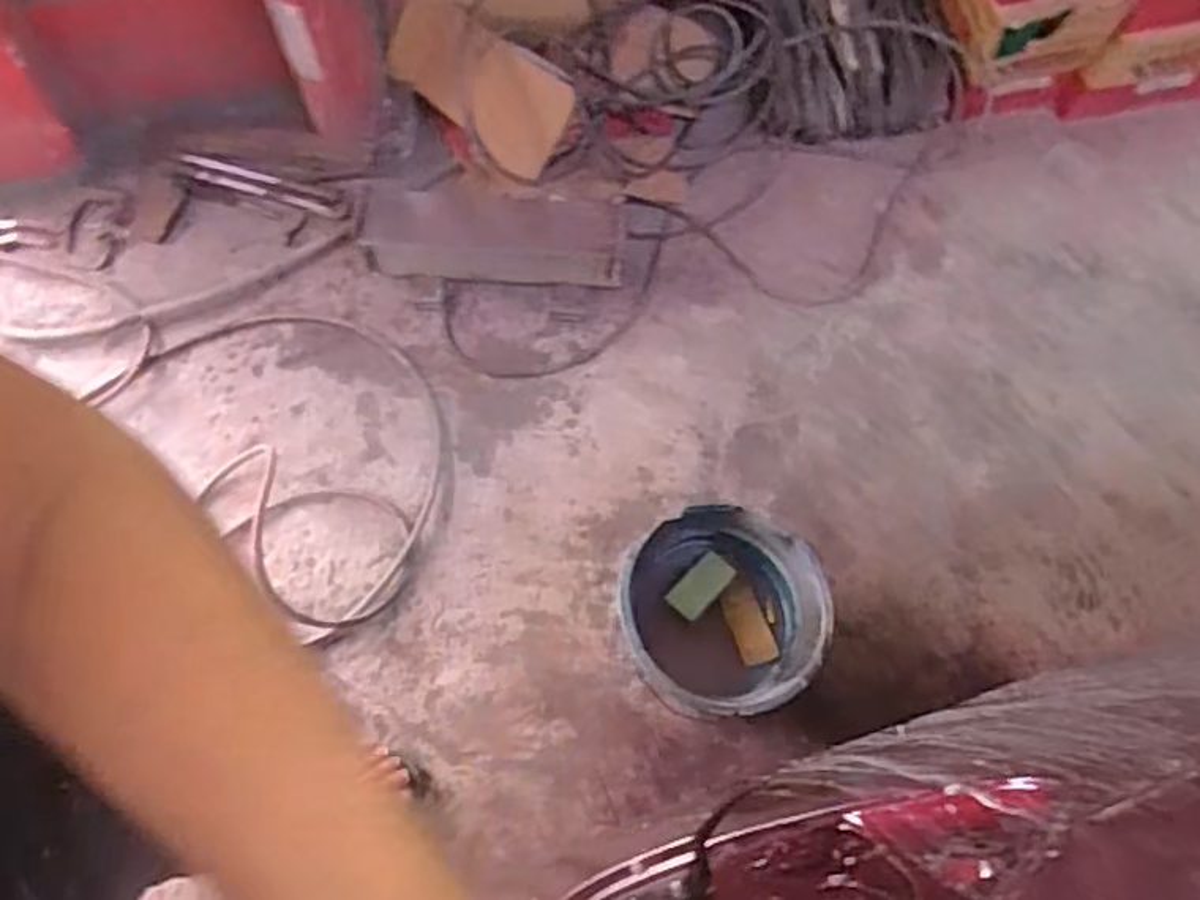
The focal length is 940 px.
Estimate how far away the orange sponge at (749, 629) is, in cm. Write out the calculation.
Opposite edges: (732, 583), (766, 664)
True size ≈ 11.8 cm
Size in the image = √((766 - 732)² + (664 - 583)²) = 88 px
Distance = focal length · true size / size in the image = 940 · 11.8 / 88 = 126.0 cm
